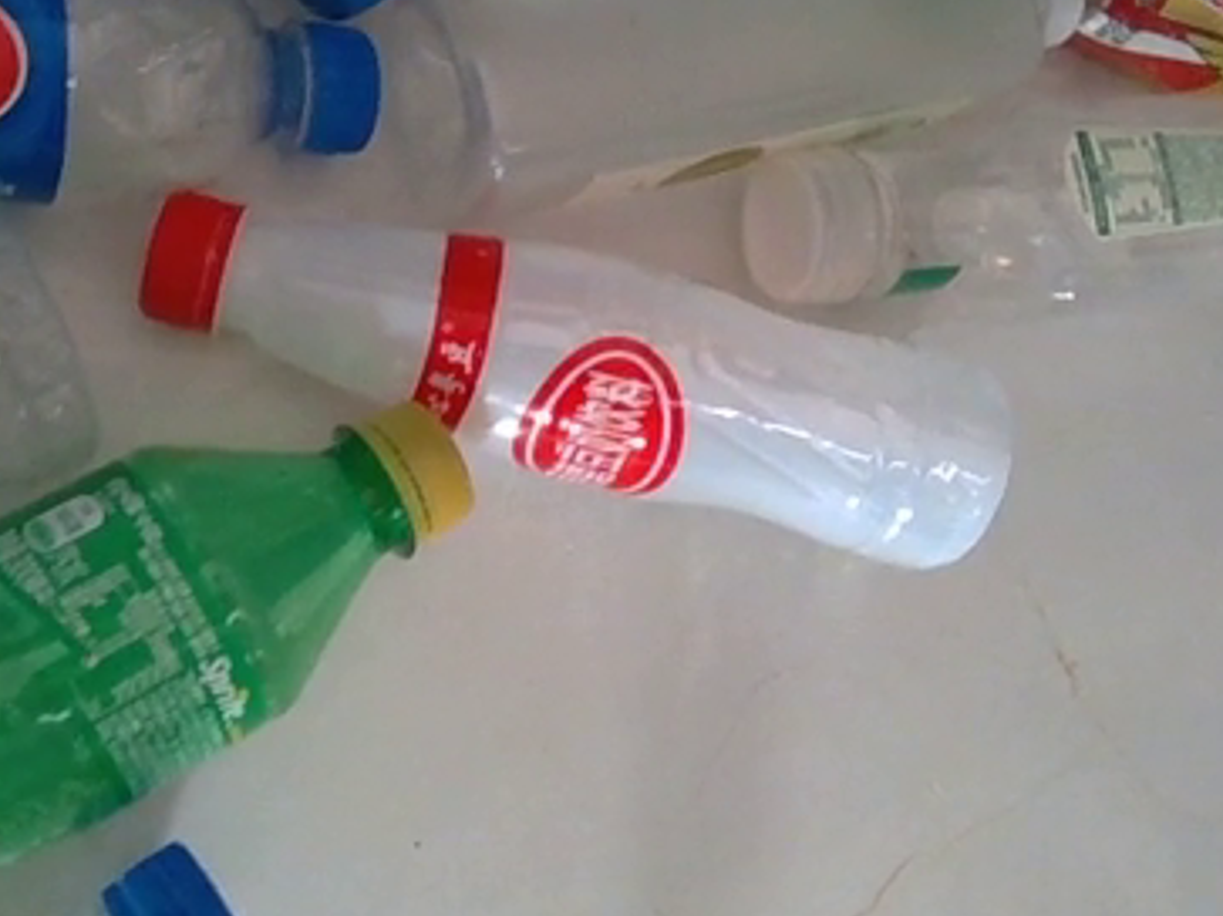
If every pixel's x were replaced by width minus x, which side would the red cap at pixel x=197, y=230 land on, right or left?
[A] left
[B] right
[B]
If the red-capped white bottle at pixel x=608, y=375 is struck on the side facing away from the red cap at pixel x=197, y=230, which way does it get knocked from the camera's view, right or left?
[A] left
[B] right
[A]
